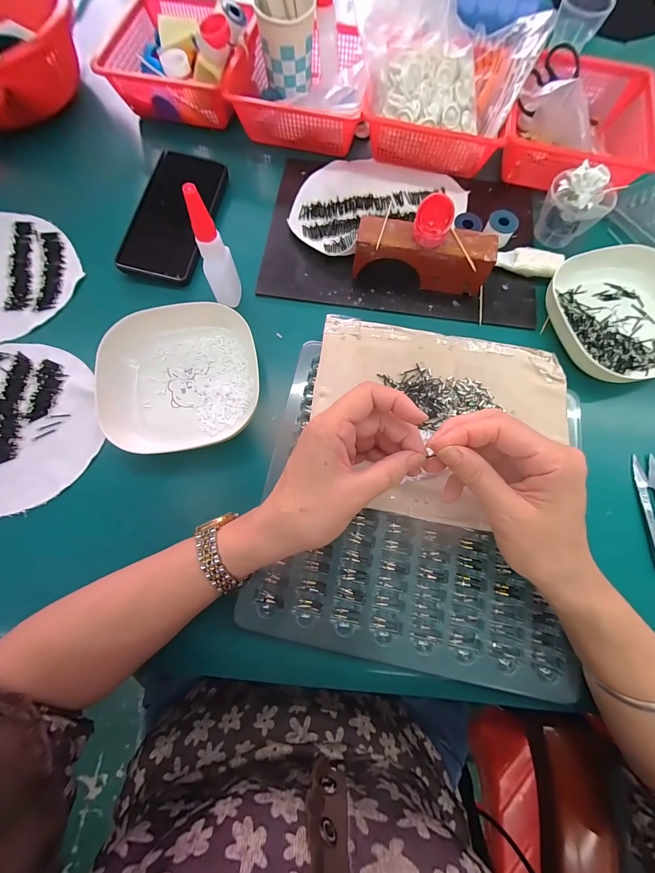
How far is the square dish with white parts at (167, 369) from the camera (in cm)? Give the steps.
Opposite edges: (94, 379), (260, 381)
Actual size: about 15.6 cm
Size in the image = sqrt((260 - 94)^2 + (381 - 379)^2) = 166 px
Focal length: about 330 px
Depth = focal length * actual size / size in the image = 330 * 15.6 / 166 = 31.0 cm
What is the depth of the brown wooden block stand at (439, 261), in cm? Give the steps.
Opposite edges: (355, 246), (493, 267)
Actual size: about 14.0 cm
Size in the image = sqrt((493 - 355)^2 + (267 - 246)^2) = 140 px
Depth = focal length * actual size / size in the image = 330 * 14.0 / 140 = 33.0 cm
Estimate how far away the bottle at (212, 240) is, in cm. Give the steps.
Opposite edges: (192, 184), (232, 307)
Actual size: about 11.7 cm
Size in the image = sqrt((232 - 192)^2 + (307 - 184)^2) = 129 px
Depth = focal length * actual size / size in the image = 330 * 11.7 / 129 = 29.9 cm
